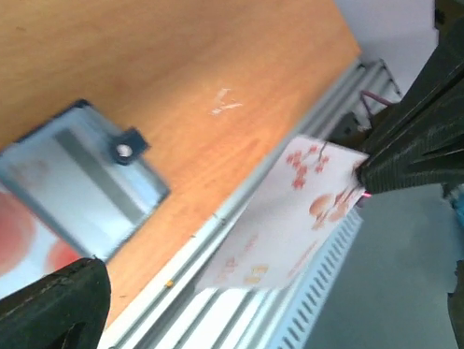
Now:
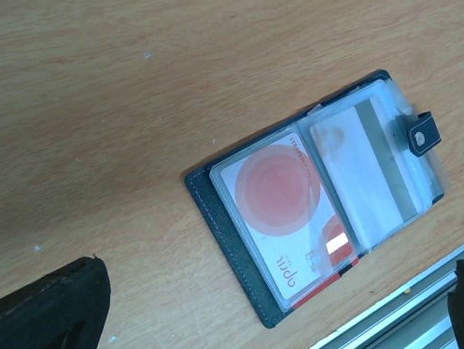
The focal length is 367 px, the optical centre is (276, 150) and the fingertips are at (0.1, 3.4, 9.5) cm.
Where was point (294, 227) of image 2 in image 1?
[10, 265]
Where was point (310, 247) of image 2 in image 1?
[35, 278]
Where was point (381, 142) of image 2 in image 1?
[90, 162]
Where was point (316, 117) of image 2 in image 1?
[12, 155]
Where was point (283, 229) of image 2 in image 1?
out of view
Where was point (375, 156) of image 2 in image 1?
[88, 175]
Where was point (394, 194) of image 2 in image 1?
[116, 203]
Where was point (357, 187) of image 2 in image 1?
[73, 208]
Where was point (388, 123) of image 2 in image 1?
[94, 144]
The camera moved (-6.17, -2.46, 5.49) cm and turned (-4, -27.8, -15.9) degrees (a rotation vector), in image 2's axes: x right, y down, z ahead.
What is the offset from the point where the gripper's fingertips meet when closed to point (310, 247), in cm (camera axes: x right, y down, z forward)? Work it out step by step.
In image 1: (35, 278)
Lens distortion: small
With the camera's turn undone = (35, 278) rotated by (4, 27.8, 15.9) degrees = (224, 195)
Shift in x = 224 − 310 = -86 px
Pixels from centre = 224 − 276 = -52 px
Depth = (focal length × move right − pixels from centre × move ahead) ÷ shift = (367 × (-6.17) − (-52) × 5.49) ÷ (-86) = (-2264.39 − (-285.48)) ÷ (-86) = -1978.91 ÷ (-86) = 23.0 cm
Right of the camera = (x − centre x) × depth ÷ focal length = (310 − 276) × 23.0 ÷ 367 = 2.1 cm
Down from the camera = (y − centre y) × depth ÷ focal length = (247 − 150) × 23.0 ÷ 367 = 6.1 cm
From the fingertips = (right, down, depth) − fingertips = (2.1, 6.1, 23.0) − (0.1, 3.4, 9.5) = (2.0, 2.7, 13.5) cm
Is that point where the fingertips would close? no
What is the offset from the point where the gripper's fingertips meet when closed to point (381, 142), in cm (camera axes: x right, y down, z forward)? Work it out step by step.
In image 1: (90, 162)
Lens distortion: small
With the camera's turn undone = (90, 162) rotated by (4, 27.8, 15.9) degrees = (286, 114)
Shift in x = 286 − 381 = -95 px
Pixels from centre = 286 − 276 = 10 px
Depth = (focal length × move right − pixels from centre × move ahead) ÷ shift = (367 × (-6.17) − 10 × 5.49) ÷ (-95) = (-2264.39 − 54.9) ÷ (-95) = -2319.29 ÷ (-95) = 24.4 cm
Right of the camera = (x − centre x) × depth ÷ focal length = (381 − 276) × 24.4 ÷ 367 = 7.0 cm
Down from the camera = (y − centre y) × depth ÷ focal length = (142 − 150) × 24.4 ÷ 367 = -0.5 cm
From the fingertips = (right, down, depth) − fingertips = (7.0, -0.5, 24.4) − (0.1, 3.4, 9.5) = (6.9, -3.9, 14.9) cm
Is that point where the fingertips would close? no
